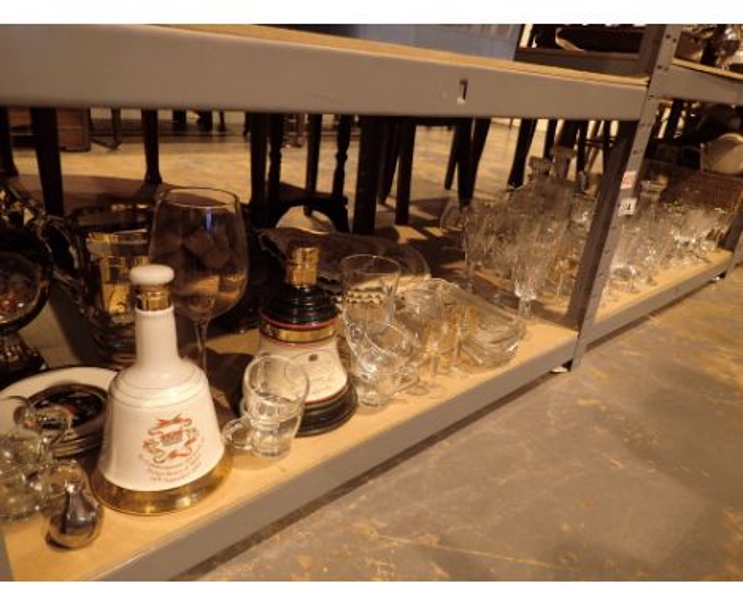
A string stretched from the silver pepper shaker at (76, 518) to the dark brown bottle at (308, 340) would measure 10.7 in.
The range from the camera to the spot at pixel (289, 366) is 31.4 in.
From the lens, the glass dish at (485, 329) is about 41.4 in away.
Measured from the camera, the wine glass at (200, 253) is 29.2 in away.
